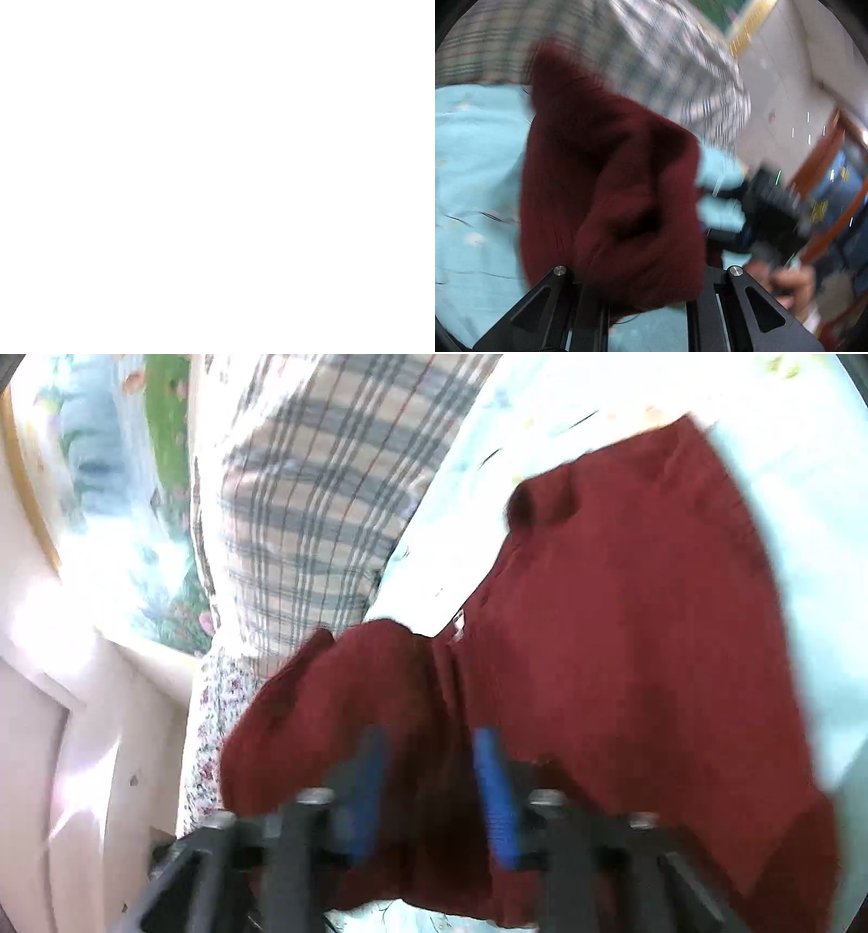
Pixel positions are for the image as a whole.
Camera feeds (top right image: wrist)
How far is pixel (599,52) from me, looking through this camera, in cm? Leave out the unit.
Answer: 29.8
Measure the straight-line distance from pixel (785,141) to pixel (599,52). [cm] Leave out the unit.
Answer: 191.9
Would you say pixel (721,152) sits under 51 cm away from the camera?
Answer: No.
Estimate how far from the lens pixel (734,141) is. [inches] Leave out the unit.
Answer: 32.8
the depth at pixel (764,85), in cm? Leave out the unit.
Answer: 113.0
